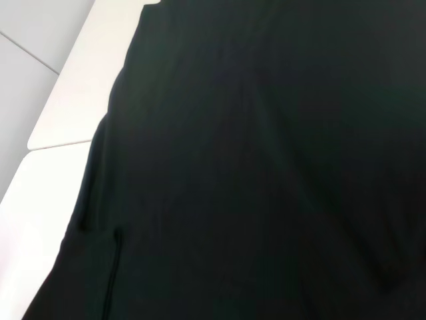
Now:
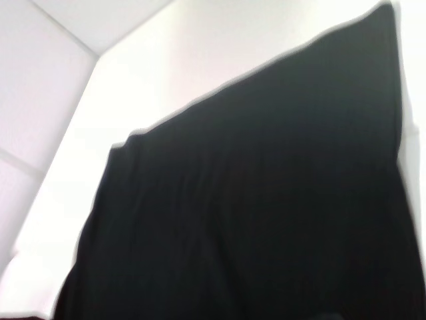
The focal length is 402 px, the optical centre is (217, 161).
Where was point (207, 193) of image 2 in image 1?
[257, 106]
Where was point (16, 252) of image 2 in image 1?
[32, 147]
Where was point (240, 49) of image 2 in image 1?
out of view
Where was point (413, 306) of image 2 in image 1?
out of view
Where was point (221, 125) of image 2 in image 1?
[278, 28]
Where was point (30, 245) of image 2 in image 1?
[47, 142]
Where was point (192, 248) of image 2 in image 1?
[237, 167]
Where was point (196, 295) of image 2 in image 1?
[241, 218]
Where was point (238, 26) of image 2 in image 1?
out of view
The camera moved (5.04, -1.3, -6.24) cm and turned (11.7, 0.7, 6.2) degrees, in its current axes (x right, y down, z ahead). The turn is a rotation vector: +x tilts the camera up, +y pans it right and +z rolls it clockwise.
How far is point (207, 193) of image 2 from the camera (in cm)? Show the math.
Match in image 1: (257, 106)
Lens distortion: small
Corrected for the turn = (257, 106) rotated by (-11.7, -0.7, -6.2) degrees = (250, 185)
Parallax in x = 250 - 207 = 43 px
Pixels from centre = 250 - 217 = 33 px
Depth = (focal length * move right - pixels from centre * move ahead) / parallax = (402 * 5.04 - 33 * (-6.24)) / 43 = (2026.08 - (-205.92)) / 43 = 2232 / 43 = 51.9 cm
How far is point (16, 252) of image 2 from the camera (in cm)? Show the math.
Match in image 1: (32, 147)
Lens distortion: small
Corrected for the turn = (32, 147) rotated by (-11.7, -0.7, -6.2) degrees = (26, 251)
Parallax in x = 26 - 16 = 10 px
Pixels from centre = 26 - 217 = -191 px
Depth = (focal length * move right - pixels from centre * move ahead) / parallax = (402 * 5.04 - (-191) * (-6.24)) / 10 = (2026.08 - 1191.84) / 10 = 834.24 / 10 = 83.4 cm
